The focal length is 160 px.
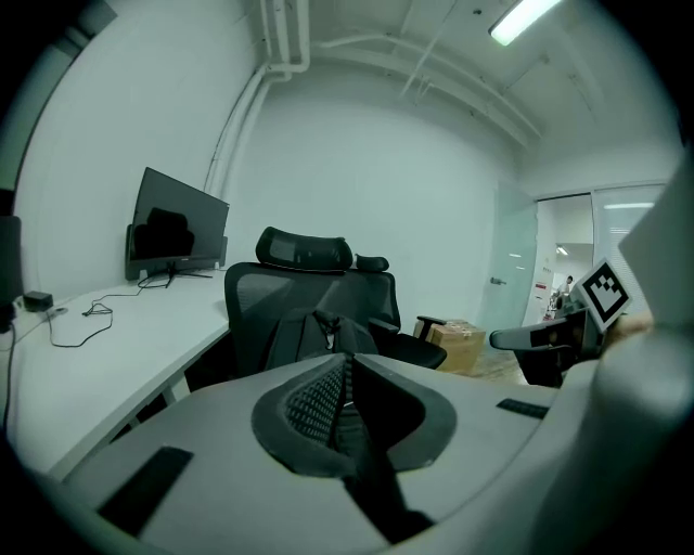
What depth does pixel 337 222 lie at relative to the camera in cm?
150.4

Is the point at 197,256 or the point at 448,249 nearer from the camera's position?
the point at 197,256

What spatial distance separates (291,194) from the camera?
1364 millimetres

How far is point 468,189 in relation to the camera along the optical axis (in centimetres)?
169.7

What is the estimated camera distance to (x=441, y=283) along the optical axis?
1813mm

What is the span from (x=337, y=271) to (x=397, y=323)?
104.9cm

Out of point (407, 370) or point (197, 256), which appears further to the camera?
point (197, 256)

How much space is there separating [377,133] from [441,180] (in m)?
0.911

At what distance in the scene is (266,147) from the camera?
1.224 meters

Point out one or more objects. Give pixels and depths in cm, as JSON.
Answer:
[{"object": "bag", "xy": [315, 336], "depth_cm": 43.1}]

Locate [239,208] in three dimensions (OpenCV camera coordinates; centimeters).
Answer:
(-98.5, -62.5, 126.2)

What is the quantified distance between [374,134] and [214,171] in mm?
1583

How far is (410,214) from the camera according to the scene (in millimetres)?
1626

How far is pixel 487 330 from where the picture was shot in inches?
77.31

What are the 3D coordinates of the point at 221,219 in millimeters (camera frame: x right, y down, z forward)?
(-836, -385, 896)

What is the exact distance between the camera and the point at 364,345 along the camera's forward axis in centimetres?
47.6

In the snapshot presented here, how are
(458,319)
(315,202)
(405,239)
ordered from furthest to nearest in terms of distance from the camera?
1. (458,319)
2. (405,239)
3. (315,202)

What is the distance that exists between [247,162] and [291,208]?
642mm
